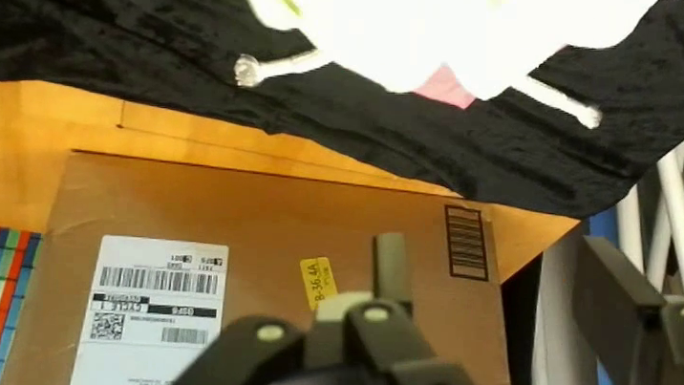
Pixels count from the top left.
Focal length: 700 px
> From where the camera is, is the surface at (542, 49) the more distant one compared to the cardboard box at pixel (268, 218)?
No.
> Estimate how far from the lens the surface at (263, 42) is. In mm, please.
499
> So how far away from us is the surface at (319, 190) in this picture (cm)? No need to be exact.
65
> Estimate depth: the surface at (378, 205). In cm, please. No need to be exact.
65
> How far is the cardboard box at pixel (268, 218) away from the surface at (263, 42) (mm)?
179
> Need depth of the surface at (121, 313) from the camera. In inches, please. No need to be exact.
22
